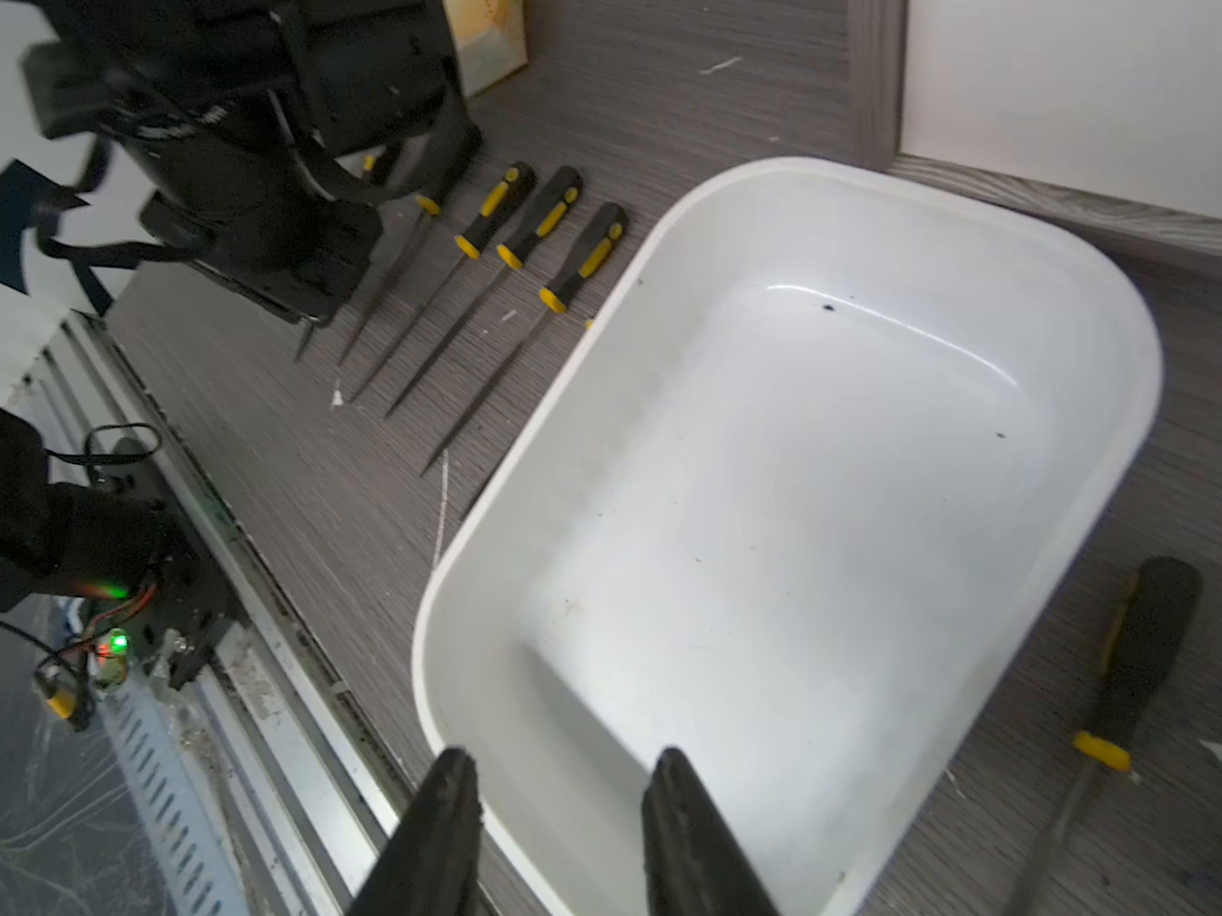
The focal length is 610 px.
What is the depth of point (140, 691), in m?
0.387
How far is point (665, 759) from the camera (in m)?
0.090
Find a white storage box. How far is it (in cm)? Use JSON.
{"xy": [771, 492], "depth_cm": 25.0}
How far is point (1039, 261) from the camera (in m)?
0.180
